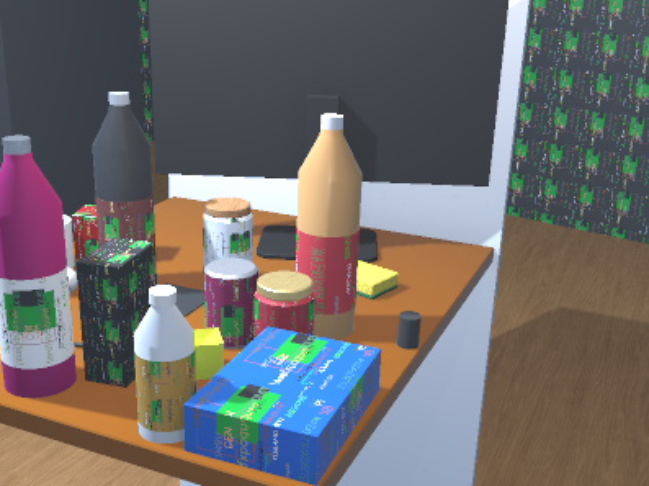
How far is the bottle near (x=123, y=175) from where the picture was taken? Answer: 1.24 metres
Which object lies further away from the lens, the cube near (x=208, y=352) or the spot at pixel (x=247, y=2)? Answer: the spot at pixel (x=247, y=2)
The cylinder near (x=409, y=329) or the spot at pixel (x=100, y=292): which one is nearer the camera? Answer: the spot at pixel (x=100, y=292)
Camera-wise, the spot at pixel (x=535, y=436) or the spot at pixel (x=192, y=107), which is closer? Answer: the spot at pixel (x=192, y=107)
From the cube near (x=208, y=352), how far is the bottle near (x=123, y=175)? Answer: 0.34 metres
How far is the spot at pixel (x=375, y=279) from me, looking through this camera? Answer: 1.34 metres
